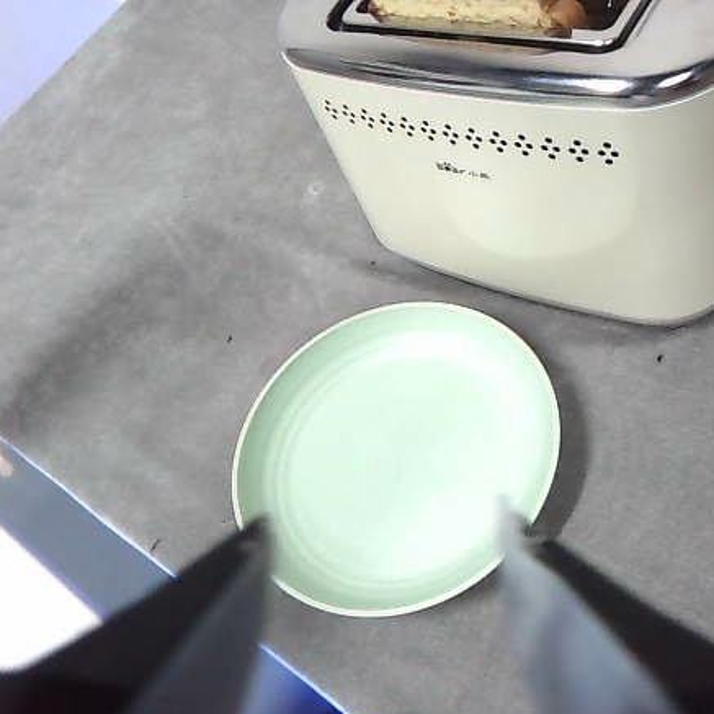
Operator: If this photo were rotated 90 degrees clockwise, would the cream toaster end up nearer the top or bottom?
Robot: bottom
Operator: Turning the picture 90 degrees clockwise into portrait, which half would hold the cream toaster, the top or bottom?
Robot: bottom
